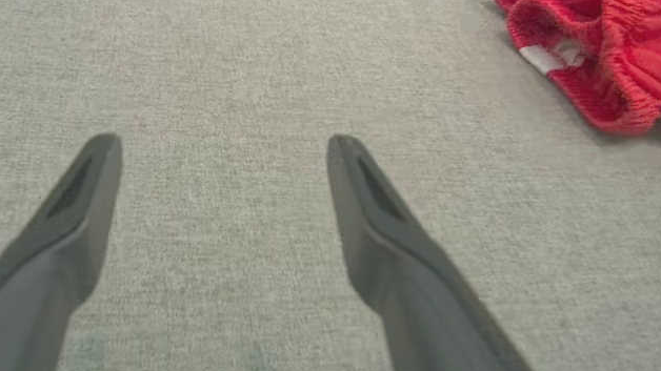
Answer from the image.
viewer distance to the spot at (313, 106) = 22 cm
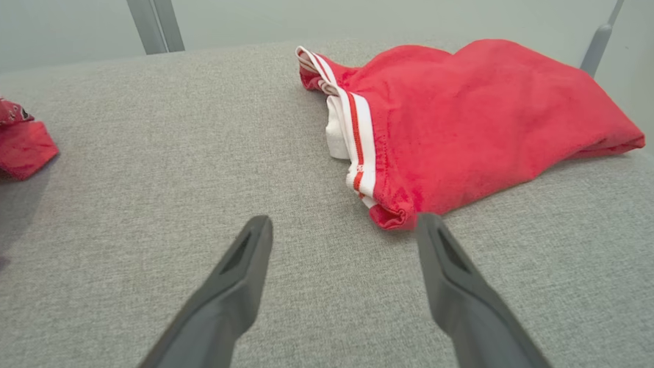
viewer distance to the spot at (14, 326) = 16 cm
